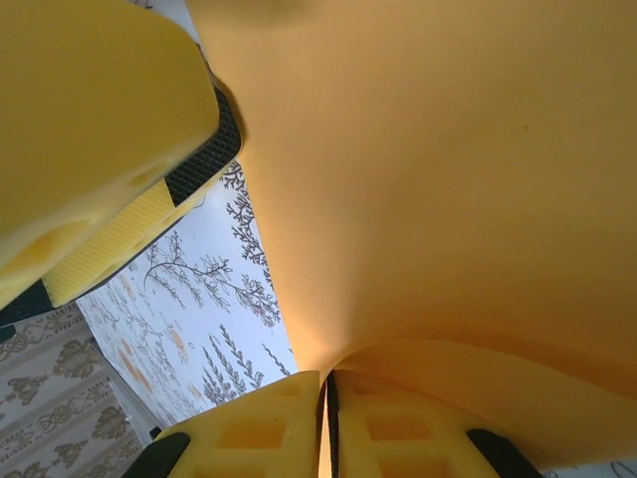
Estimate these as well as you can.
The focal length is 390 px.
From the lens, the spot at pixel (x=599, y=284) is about 5.0 centimeters away.
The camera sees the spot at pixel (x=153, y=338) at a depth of 25.3 centimeters.
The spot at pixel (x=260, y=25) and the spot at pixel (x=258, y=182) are 3.5 centimeters apart.
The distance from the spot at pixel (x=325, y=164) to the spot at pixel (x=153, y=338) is 22.4 centimeters.
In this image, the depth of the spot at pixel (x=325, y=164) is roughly 7.5 centimeters.
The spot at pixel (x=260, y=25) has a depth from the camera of 7.2 centimeters.
